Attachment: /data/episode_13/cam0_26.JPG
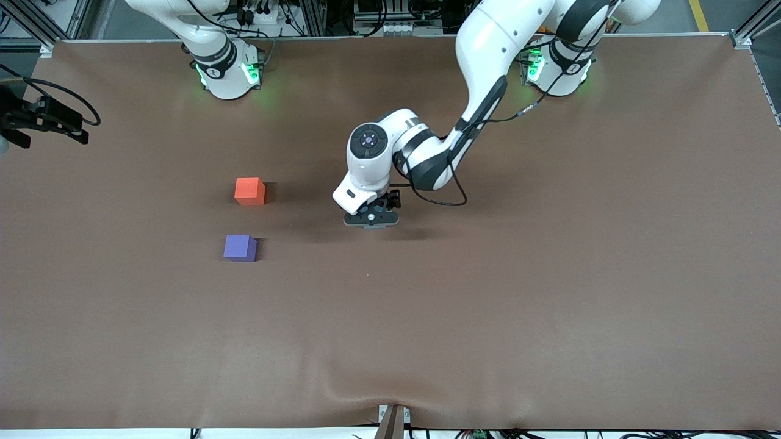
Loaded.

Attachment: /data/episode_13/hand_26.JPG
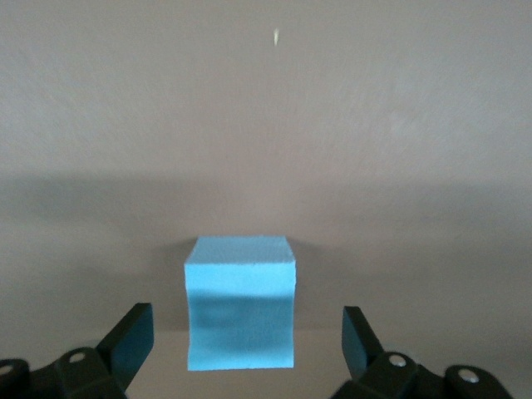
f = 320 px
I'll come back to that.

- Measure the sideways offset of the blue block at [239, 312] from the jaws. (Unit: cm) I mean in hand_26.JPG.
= left by 0.4
